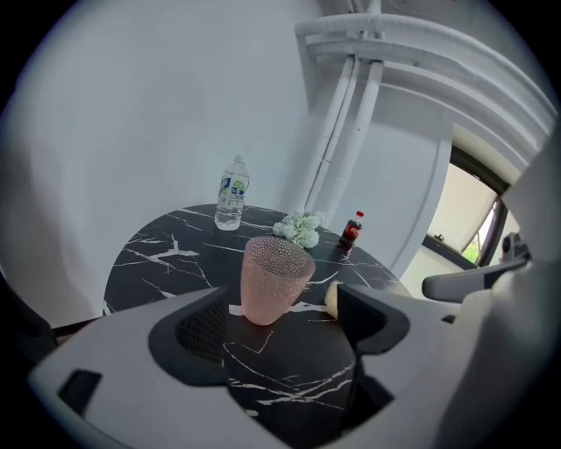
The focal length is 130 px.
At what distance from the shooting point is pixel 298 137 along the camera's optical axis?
0.960 m

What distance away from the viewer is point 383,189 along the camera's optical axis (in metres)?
0.722

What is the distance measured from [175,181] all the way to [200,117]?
0.301m

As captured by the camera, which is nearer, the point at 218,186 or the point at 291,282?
the point at 291,282

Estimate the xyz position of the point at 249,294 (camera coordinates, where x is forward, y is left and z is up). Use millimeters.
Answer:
(127, 34, -75)

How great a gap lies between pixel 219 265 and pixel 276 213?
476 mm

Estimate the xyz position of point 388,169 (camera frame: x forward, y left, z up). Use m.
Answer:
(0.687, -0.698, 0.349)

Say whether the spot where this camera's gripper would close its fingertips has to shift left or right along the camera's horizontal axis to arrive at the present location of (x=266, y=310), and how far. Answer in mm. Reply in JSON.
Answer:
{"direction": "left", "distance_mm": 25}

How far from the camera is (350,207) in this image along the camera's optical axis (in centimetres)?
83.8

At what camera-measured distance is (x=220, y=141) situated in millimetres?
548

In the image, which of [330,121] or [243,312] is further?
[330,121]

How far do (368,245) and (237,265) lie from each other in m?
0.894

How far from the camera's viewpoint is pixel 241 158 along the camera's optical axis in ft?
0.998

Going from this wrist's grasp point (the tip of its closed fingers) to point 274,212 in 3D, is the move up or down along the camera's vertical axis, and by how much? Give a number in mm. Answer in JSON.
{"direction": "up", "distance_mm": 107}

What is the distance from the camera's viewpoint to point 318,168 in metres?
0.759

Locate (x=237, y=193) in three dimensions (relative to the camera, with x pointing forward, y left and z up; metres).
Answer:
(0.316, 0.111, 0.075)

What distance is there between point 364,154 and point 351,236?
64.8cm

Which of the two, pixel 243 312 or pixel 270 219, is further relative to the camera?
pixel 270 219

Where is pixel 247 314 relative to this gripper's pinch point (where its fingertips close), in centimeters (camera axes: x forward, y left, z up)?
(3.2, 5.0, -6.0)

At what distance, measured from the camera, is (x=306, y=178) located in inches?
31.58

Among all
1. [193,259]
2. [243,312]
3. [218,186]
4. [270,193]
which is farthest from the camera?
[270,193]

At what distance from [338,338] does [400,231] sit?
89.2cm

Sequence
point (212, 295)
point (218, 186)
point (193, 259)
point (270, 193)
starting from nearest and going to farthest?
1. point (212, 295)
2. point (193, 259)
3. point (218, 186)
4. point (270, 193)

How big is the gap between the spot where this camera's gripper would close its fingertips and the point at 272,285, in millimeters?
17

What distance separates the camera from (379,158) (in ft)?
2.317

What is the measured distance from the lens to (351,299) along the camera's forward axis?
0.213 feet

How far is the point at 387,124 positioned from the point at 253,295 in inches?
46.53
